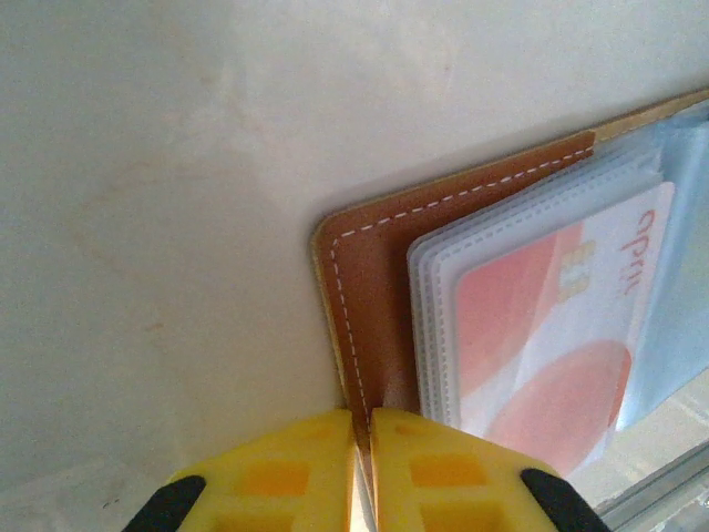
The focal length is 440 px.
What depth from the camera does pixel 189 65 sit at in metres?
0.050

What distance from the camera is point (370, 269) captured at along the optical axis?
0.233 ft

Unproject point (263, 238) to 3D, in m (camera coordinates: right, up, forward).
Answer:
(-0.013, 0.004, 0.064)

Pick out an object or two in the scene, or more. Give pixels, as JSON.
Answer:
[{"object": "clear sleeve", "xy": [443, 333]}]

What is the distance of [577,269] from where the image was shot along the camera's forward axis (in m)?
0.085

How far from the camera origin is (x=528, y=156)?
78 millimetres

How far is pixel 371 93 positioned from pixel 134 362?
0.052 meters

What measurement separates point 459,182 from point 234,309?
42 mm

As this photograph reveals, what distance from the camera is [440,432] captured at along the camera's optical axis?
2.98 inches

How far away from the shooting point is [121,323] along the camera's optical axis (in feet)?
0.195

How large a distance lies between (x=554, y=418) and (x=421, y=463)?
0.054 metres

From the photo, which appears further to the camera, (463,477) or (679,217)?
(679,217)

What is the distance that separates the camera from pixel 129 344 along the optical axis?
6.1 cm

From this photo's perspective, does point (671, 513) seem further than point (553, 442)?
Yes

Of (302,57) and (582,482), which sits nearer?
(302,57)

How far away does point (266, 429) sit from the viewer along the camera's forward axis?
8.1cm

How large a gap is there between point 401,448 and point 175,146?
0.185 ft

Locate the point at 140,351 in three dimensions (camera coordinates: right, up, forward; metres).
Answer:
(-0.031, -0.012, 0.063)
